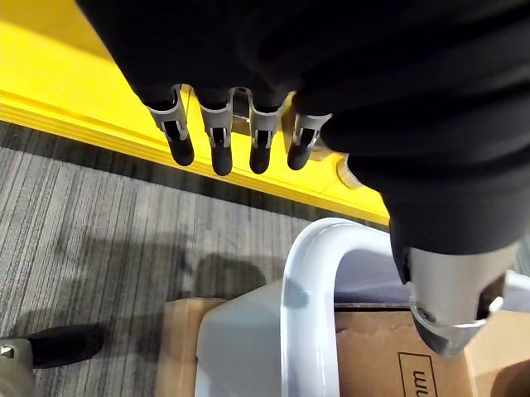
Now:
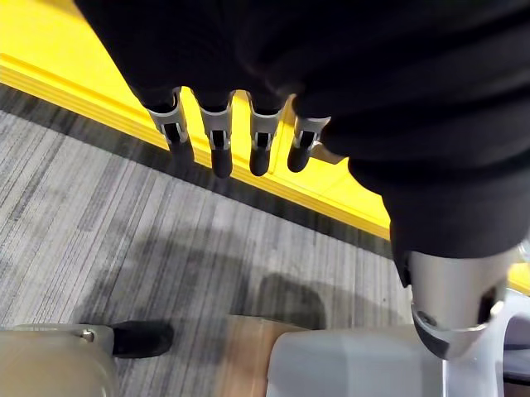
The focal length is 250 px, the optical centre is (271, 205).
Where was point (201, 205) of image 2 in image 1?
[119, 193]
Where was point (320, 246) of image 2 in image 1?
[255, 220]
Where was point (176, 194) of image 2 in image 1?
[88, 185]
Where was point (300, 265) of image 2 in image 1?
[237, 241]
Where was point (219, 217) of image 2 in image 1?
[143, 205]
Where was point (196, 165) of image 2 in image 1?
[107, 152]
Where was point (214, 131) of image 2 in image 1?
on the gripper
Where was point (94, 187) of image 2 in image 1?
out of view
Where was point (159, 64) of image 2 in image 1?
on the gripper
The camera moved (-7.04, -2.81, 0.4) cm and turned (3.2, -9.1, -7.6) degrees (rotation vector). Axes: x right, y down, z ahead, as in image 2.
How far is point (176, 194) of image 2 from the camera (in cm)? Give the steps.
Same point in image 1: (88, 185)
Lens distortion: small
Without the rotation = (88, 185) rotated by (-3.2, 9.1, 7.6) degrees = (146, 181)
Disparity in x = 146 - 176 = -30 px
Pixels from centre = 146 - 271 = -125 px
Depth = (focal length · move right - pixels from centre · move ahead) / disparity = (250 · (-7.04) - (-125) · 0.4) / (-30) = (-1760 - (-50)) / (-30) = -1710 / (-30) = 57.0 cm
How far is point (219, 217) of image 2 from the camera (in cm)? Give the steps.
Same point in image 1: (143, 205)
Lens distortion: small
Without the rotation = (143, 205) rotated by (-3.2, 9.1, 7.6) degrees = (190, 205)
Disparity in x = 190 - 219 = -29 px
Pixels from centre = 190 - 271 = -81 px
Depth = (focal length · move right - pixels from centre · move ahead) / disparity = (250 · (-7.04) - (-81) · 0.4) / (-29) = (-1760 - (-32.4)) / (-29) = -1727.6 / (-29) = 59.6 cm
